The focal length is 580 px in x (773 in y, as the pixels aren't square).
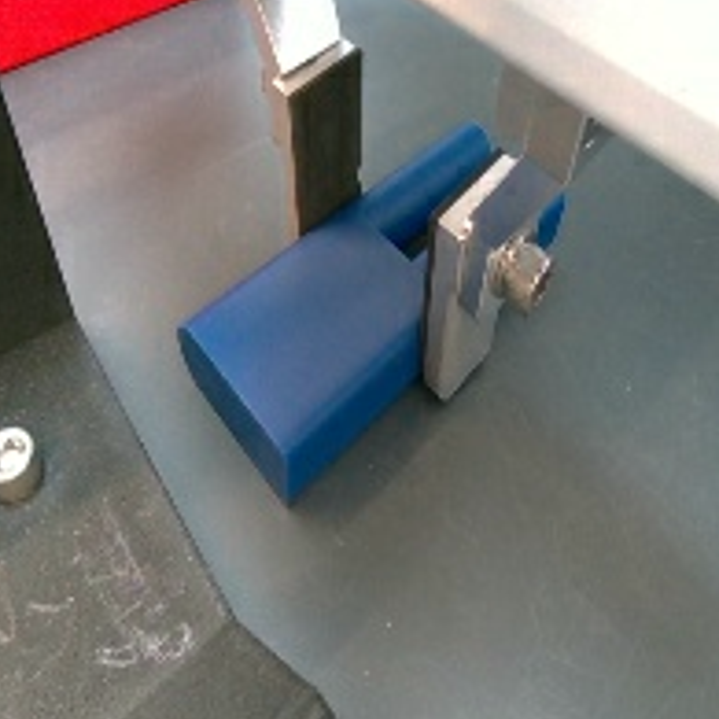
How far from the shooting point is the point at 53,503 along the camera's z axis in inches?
4.33

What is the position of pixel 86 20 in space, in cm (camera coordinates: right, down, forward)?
(-9.7, -9.0, 20.7)

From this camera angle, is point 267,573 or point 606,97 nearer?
point 606,97

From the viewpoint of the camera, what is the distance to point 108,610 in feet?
0.33

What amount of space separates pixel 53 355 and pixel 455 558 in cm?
9.4

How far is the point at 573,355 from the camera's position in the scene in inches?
5.89

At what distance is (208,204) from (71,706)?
0.11 meters

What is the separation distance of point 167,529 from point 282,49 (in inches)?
3.10

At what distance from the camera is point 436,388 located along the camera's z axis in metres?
0.13

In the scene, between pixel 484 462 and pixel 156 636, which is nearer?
pixel 156 636

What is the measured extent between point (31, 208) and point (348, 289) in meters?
0.07

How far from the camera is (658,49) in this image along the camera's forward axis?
0.204 feet

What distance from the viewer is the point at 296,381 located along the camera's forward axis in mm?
119

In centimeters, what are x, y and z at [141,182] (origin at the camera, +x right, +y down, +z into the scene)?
(-6.5, -3.9, 17.2)

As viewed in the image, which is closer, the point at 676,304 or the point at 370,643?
the point at 370,643

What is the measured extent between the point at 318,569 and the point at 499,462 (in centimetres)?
4.6

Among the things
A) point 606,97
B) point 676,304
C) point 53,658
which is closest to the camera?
point 606,97

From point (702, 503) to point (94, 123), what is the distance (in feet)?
0.62

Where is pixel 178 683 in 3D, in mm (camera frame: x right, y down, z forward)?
(-30, 40, 92)

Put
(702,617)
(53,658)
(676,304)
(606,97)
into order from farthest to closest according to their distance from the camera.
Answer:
(676,304) → (702,617) → (53,658) → (606,97)

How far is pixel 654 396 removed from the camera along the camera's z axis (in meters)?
0.14

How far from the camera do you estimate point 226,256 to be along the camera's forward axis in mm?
159

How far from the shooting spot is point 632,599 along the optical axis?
116 millimetres
